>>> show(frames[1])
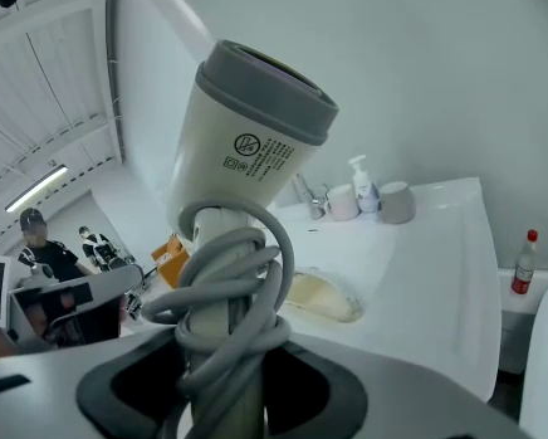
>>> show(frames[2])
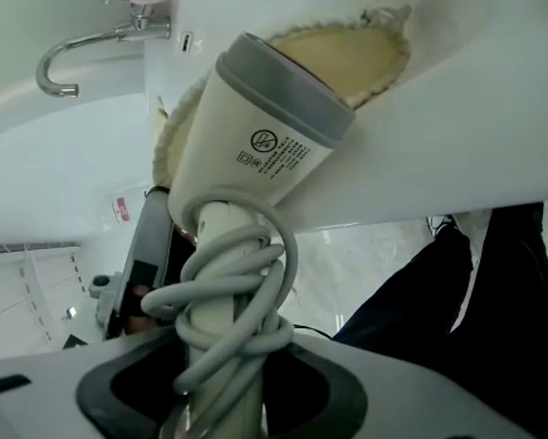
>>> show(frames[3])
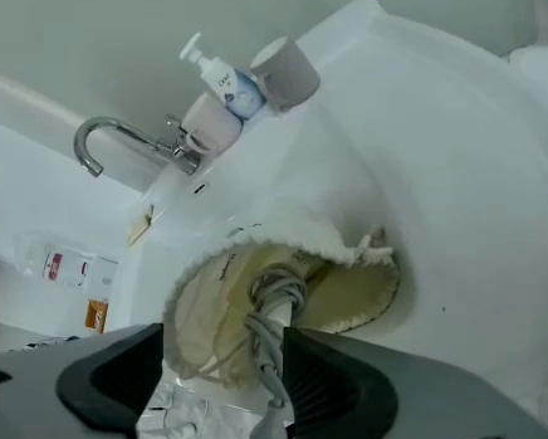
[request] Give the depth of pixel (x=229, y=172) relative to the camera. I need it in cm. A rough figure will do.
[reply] Somewhere near 39 cm.
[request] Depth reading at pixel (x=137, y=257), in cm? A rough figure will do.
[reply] Looks like 50 cm.
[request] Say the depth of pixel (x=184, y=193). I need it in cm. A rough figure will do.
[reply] Close to 44 cm.
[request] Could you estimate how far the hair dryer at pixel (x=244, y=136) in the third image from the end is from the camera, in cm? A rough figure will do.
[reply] About 9 cm.
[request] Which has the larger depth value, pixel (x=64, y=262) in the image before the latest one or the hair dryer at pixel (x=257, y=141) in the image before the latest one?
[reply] It would be pixel (x=64, y=262) in the image before the latest one.
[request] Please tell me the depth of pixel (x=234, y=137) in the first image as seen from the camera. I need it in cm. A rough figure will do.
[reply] About 9 cm from the camera.
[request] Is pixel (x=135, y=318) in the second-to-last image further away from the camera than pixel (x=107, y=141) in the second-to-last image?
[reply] No
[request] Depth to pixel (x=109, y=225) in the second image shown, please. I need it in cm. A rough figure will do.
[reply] Around 110 cm.
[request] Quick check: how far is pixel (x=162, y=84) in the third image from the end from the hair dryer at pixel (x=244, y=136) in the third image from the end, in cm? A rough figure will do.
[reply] Roughly 145 cm in a straight line.
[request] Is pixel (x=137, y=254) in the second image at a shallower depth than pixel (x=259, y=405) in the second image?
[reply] No
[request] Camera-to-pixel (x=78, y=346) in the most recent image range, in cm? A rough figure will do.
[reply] Maybe 3 cm.
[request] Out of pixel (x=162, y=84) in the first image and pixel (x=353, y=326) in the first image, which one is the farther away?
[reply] Pixel (x=162, y=84) in the first image is farther.
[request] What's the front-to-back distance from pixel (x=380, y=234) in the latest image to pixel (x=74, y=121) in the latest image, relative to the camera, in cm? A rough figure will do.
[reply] Just about 21 cm.
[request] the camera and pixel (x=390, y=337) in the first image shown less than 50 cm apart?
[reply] Yes
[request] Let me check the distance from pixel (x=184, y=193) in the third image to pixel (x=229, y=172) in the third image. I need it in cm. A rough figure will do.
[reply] Around 14 cm, point to point.
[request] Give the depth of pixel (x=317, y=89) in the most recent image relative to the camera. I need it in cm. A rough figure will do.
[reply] I'd estimate 29 cm.
